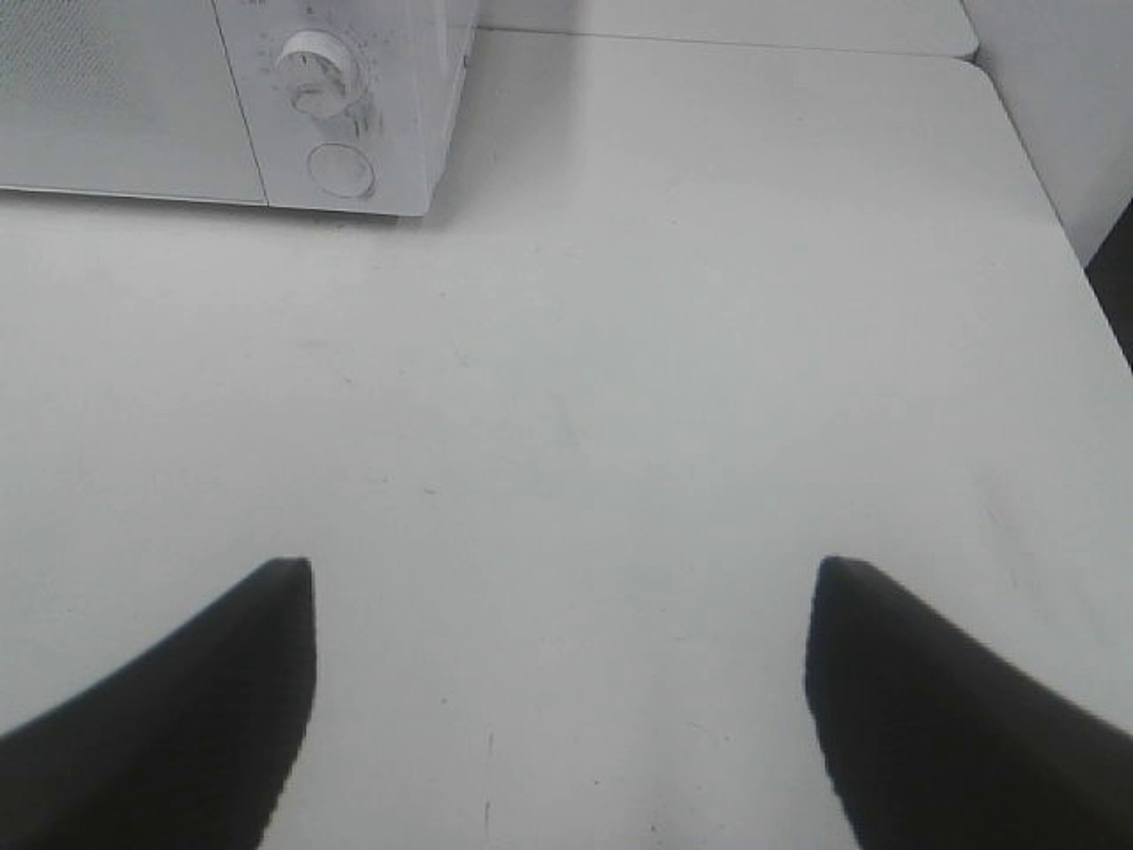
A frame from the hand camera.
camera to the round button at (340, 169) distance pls Roughly 494 mm from the viewpoint.
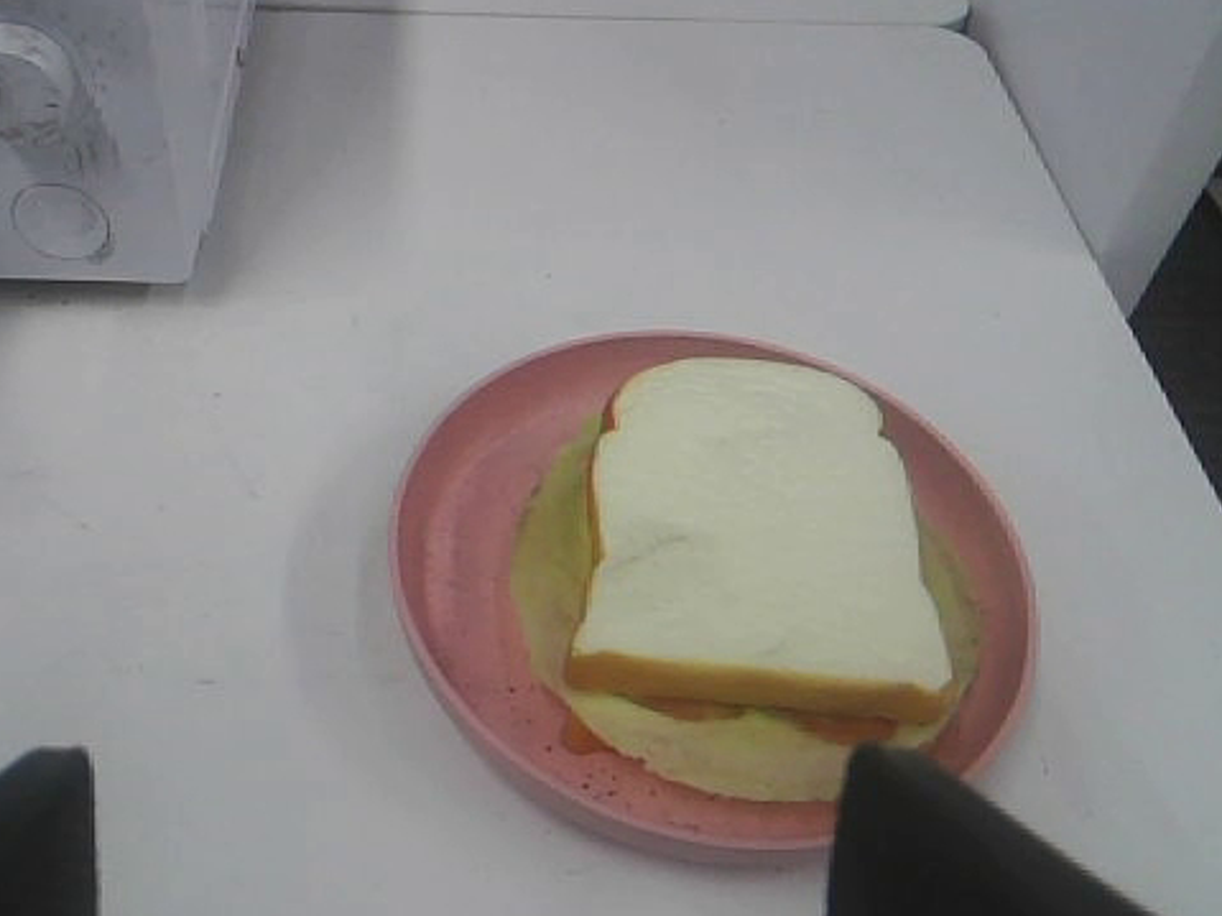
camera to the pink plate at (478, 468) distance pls Roughly 461 mm from the viewpoint.
